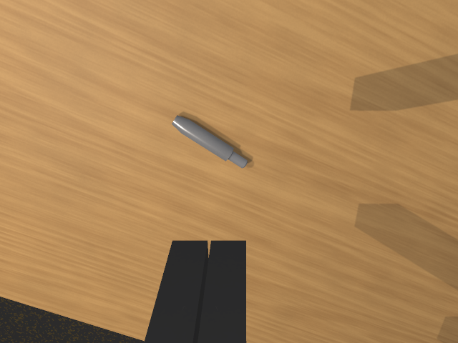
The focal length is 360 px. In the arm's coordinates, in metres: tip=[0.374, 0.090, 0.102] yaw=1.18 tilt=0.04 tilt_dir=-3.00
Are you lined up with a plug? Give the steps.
Plug: at (208, 141)
Going straight down, the gripper lands at: (230, 130)
Gap right in the image ≈ -0.012 m
Gap up in the image ≈ -0.003 m
Image right, in the arm's axes = (cos(yaw), sin(yaw)) = (cos(1.18), sin(1.18)) = (0.381, 0.925)
Image up, in the arm's axes = (-sin(yaw), cos(yaw)) = (-0.925, 0.381)
Move = gap right × image right + gap up × image up = -0.012 × (0.381, 0.925) + (-0.003) × (-0.925, 0.381) = (-0.002, -0.012) m
Target = tip + move = (0.374, 0.090) + (-0.002, -0.012) = (0.372, 0.078) m
Length of the move = √((-0.002)² + (-0.012)²) = 0.012 m
Lined up (within 0.02 m)? 0.012 < 0.02, so yes
